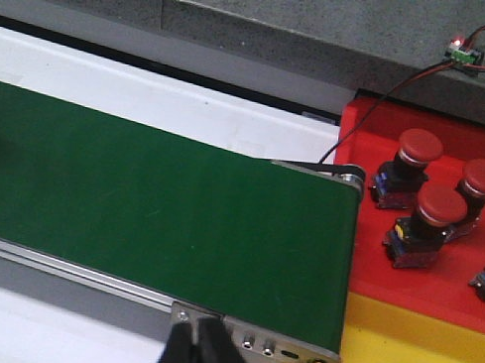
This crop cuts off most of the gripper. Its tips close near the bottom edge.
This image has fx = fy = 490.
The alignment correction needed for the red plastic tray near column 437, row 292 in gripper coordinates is 20.7 cm to the right and 13.2 cm down.
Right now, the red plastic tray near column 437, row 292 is 37.5 cm from the gripper tips.
